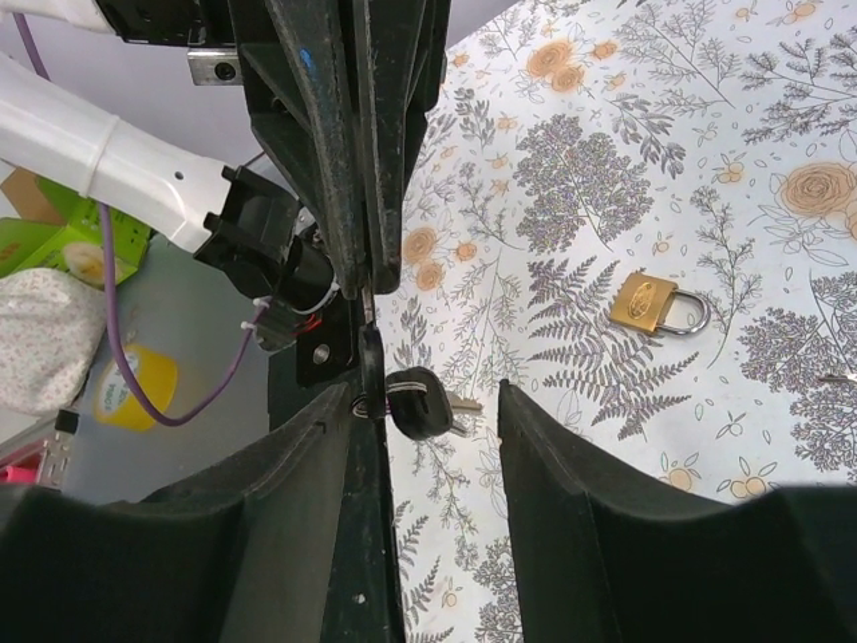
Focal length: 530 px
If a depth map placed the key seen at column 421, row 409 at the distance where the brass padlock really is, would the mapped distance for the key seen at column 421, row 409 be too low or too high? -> too high
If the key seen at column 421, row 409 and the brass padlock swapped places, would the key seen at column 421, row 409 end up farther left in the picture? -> no
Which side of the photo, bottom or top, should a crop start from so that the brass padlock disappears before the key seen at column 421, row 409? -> top
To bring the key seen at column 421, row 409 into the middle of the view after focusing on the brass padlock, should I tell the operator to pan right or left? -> left
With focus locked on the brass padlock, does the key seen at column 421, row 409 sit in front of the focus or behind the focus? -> in front of the focus
